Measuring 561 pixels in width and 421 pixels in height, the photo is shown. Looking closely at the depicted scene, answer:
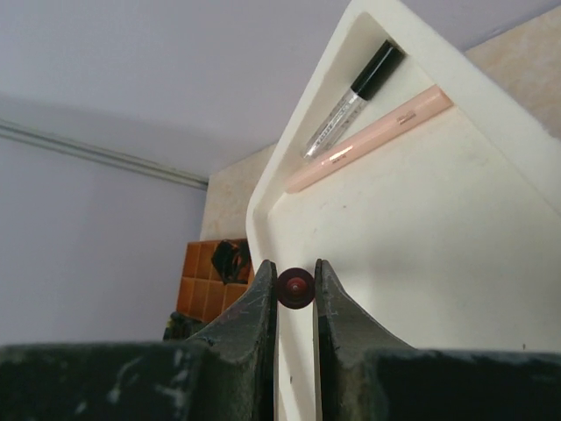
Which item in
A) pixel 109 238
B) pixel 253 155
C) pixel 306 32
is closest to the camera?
pixel 306 32

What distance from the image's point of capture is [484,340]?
144 millimetres

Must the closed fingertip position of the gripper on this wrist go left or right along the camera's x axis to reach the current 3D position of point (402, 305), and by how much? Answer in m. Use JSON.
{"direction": "right", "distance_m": 0.051}

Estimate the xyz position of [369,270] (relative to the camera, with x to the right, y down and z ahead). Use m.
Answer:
(0.049, 0.033, 0.203)

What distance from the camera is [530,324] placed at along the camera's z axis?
131 mm

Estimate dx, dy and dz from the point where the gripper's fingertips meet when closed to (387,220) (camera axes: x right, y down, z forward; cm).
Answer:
(4.9, -1.6, 5.1)

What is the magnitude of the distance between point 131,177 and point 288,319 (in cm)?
88.7

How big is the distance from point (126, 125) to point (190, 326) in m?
0.45

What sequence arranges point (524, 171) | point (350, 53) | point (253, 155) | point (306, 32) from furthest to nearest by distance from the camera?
point (253, 155), point (306, 32), point (350, 53), point (524, 171)

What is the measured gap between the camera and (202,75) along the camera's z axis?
0.62 meters

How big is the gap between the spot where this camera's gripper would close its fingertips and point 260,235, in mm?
148

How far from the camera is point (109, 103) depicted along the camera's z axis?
0.76m

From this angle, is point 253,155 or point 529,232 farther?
point 253,155

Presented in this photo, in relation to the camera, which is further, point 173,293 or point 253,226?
point 173,293

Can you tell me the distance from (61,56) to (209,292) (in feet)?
1.65

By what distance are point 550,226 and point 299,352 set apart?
160 mm

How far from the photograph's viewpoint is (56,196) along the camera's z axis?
36.67 inches

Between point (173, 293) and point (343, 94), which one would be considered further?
point (173, 293)

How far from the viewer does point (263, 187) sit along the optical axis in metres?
0.29

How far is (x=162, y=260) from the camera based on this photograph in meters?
1.04

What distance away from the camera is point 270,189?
290 millimetres

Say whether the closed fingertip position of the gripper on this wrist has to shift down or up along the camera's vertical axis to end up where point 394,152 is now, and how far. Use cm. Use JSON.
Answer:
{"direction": "up", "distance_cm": 5.4}

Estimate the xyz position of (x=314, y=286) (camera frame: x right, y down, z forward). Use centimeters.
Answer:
(1.1, 2.5, 12.5)

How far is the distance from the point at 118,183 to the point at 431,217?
968 millimetres

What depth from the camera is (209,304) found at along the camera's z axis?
81.6 cm

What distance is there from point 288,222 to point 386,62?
12.6 centimetres

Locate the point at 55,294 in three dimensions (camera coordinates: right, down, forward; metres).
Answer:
(-0.510, 0.191, 0.901)
